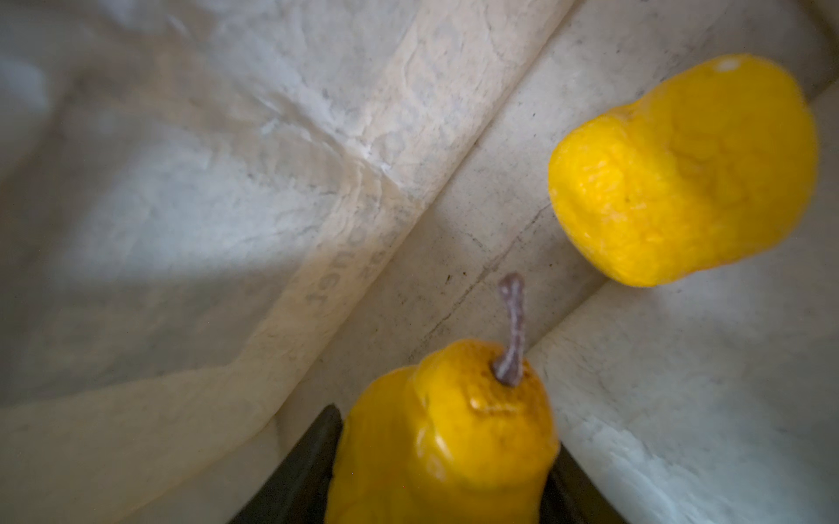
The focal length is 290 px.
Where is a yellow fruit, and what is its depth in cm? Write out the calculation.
Pixel: (683, 180)
Edge pixels: (649, 91), (730, 262)
Apparent span = sqrt((730 - 649)^2 + (262 - 91)^2) = 189 px
Real span: about 5.0 cm
Depth = focal length * real span / apparent span = 290 * 5.0 / 189 = 7.7 cm
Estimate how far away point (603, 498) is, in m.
0.07
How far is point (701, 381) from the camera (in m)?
0.11
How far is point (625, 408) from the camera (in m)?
0.12
